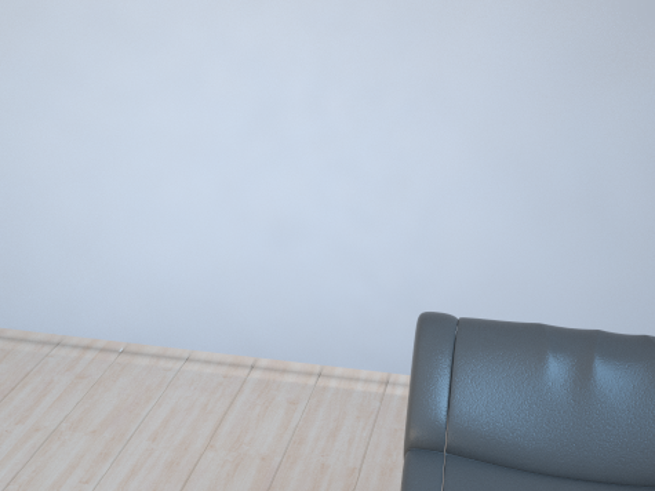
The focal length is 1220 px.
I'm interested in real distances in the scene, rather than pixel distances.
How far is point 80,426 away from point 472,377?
6.41 ft

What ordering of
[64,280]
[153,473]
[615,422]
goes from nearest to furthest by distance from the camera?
1. [615,422]
2. [153,473]
3. [64,280]

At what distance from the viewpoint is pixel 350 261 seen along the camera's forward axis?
14.1 ft

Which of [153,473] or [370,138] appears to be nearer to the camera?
[153,473]

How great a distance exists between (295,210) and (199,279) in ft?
1.49

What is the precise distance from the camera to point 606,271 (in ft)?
13.6

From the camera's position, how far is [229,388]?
170 inches

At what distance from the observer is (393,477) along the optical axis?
378 centimetres

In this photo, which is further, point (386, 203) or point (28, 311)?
point (28, 311)

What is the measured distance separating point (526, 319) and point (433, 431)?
76.3 inches

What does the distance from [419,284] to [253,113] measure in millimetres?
832

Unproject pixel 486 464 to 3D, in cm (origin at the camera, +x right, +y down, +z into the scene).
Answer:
(31, 43, 240)

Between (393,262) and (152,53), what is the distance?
1102 mm

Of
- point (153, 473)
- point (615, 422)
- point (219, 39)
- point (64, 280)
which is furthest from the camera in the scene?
point (64, 280)

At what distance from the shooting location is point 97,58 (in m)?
4.25

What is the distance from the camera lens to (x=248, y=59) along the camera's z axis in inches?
163

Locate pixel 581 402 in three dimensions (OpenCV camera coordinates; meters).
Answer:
(0.50, 0.31, 2.38)

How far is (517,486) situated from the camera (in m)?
2.37

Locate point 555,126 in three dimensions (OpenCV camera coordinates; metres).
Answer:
(0.75, -0.40, 4.04)

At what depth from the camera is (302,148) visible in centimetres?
421

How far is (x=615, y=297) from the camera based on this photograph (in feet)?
13.7

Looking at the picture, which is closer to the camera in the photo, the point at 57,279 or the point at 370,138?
the point at 370,138

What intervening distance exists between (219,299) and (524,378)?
2186 millimetres
